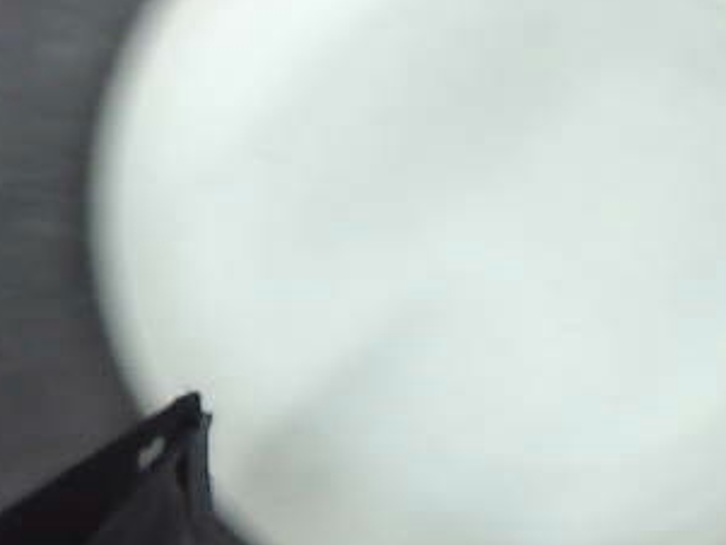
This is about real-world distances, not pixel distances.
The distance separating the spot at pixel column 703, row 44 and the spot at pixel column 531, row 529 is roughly 136 millimetres.
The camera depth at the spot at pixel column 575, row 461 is 264 millimetres.
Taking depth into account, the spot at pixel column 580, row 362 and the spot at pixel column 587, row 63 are 81 millimetres apart.
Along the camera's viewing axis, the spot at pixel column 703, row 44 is 288 millimetres out.
